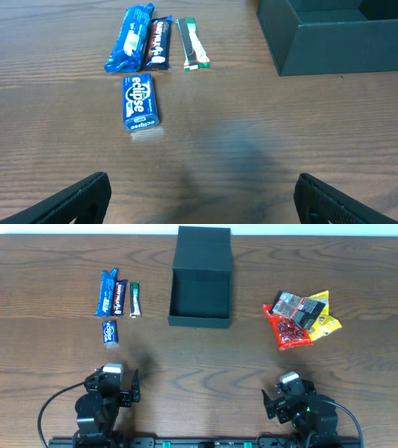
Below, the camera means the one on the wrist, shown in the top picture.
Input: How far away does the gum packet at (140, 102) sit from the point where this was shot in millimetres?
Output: 243
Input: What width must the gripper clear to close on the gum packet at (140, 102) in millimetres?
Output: 38
